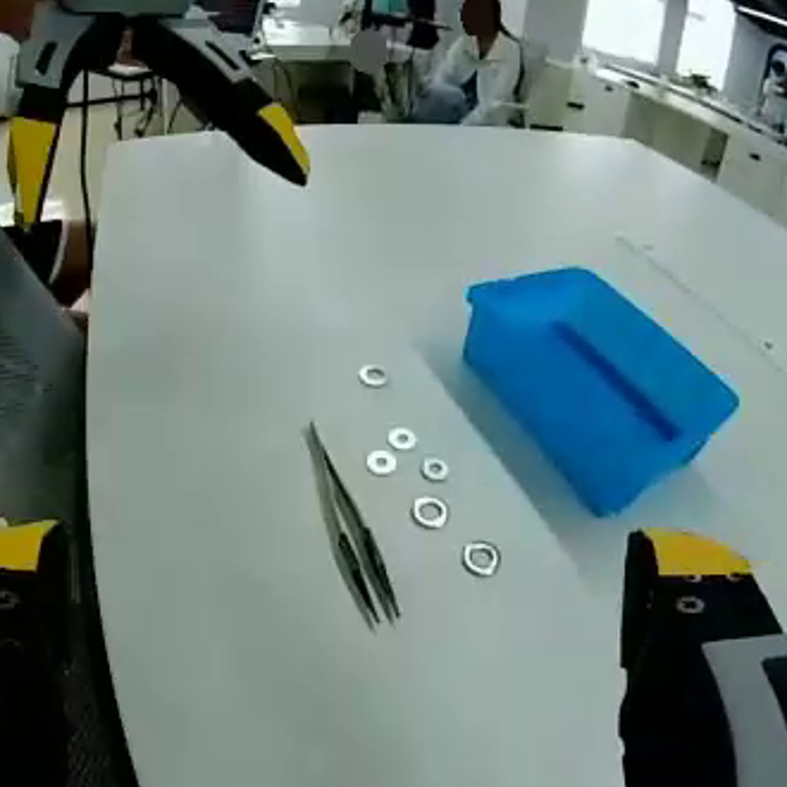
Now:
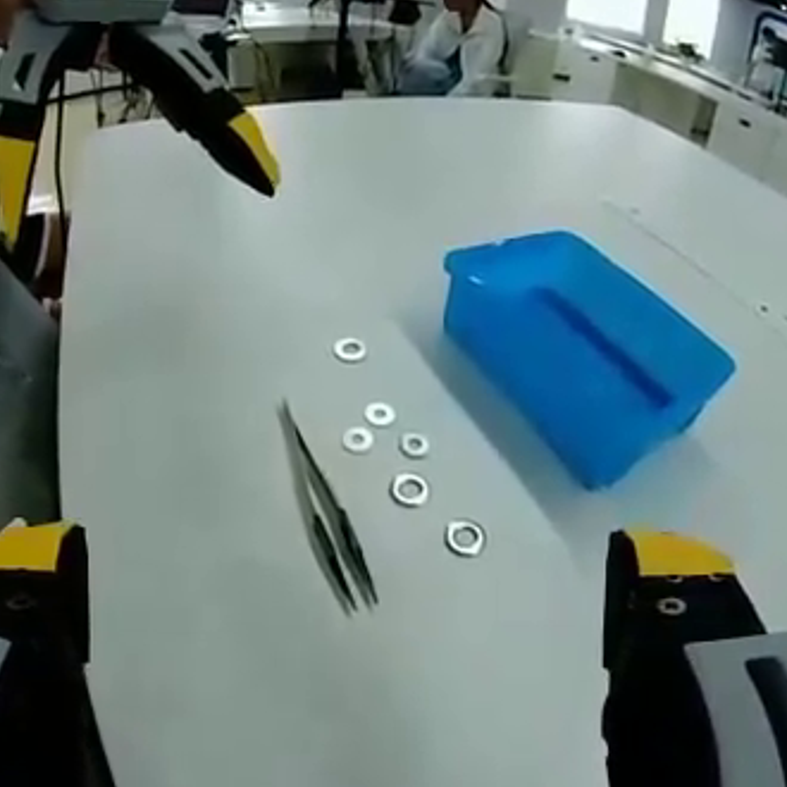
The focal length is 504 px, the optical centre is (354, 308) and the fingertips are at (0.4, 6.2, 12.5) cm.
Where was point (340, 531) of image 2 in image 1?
[364, 549]
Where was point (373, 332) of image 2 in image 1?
[396, 360]
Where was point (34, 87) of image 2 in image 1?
[56, 74]
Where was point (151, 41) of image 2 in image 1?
[175, 33]
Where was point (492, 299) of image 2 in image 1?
[511, 331]
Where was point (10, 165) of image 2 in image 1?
[30, 150]
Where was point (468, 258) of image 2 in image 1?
[488, 292]
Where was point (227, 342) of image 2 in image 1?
[255, 362]
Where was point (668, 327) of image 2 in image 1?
[676, 363]
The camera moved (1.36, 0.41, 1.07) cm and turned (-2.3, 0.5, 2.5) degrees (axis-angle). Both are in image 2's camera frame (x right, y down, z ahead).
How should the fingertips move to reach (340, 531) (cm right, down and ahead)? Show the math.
Match in image 1: (364, 549)
Lens distortion: too large to triangulate
Depth by eye ≈ 21.4 cm
Right of the camera ≈ -0.6 cm
Down from the camera ≈ 10.1 cm
From the fingertips = (right, down, depth) − fingertips = (-0.6, 10.1, 21.4) − (0.4, 6.2, 12.5) = (-1.0, 3.9, 8.9) cm
Between the fingers? no
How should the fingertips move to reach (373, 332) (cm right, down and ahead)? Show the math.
Match in image 1: (396, 360)
Lens distortion: small
Corrected for the turn = (396, 360) rotated by (2.3, -0.5, -2.5) degrees = (393, 338)
Parallax in x = 393 − 373 = 20 px
Pixels from centre = 393 − 354 = 39 px
Depth = (focal length × move right − pixels from centre × move ahead) / parallax = (504 × 1.36 − 39 × 1.07) / 20 = (685.44 − 41.73) / 20 = 643.71 / 20 = 32.2 cm
Right of the camera = (x − centre x) × depth / focal length = (373 − 354) × 32.2 / 504 = 1.2 cm
Down from the camera = (y − centre y) × depth / focal length = (332 − 308) × 32.2 / 504 = 1.5 cm
From the fingertips = (right, down, depth) − fingertips = (1.2, 1.5, 32.2) − (0.4, 6.2, 12.5) = (0.8, -4.7, 19.7) cm
Between the fingers? no
